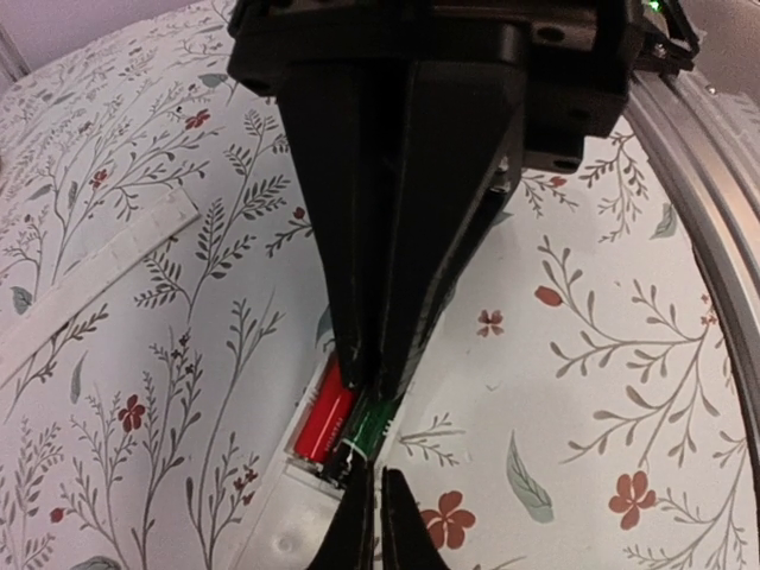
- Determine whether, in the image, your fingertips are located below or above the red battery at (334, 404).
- Below.
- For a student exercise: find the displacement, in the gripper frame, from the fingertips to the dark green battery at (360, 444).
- 0.2 inches left, 0.2 inches up and 0.3 inches forward.
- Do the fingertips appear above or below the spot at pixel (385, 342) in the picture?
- Below.
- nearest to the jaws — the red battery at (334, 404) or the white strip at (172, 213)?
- The red battery.
